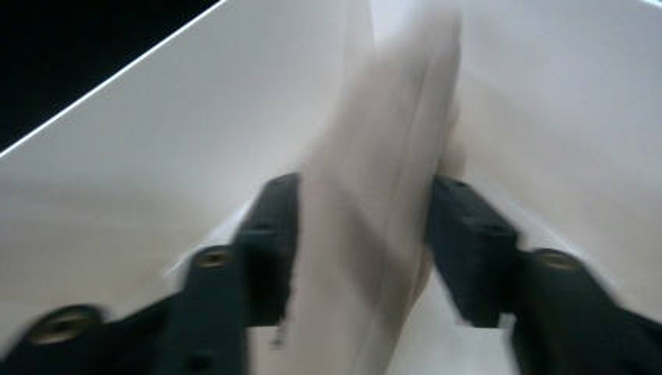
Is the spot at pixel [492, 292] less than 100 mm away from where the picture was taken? Yes.
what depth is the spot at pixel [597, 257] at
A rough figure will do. From the look of it, the spot at pixel [597, 257] is 199 mm from the camera.
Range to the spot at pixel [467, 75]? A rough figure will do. The spot at pixel [467, 75] lies at roughly 187 mm from the camera.
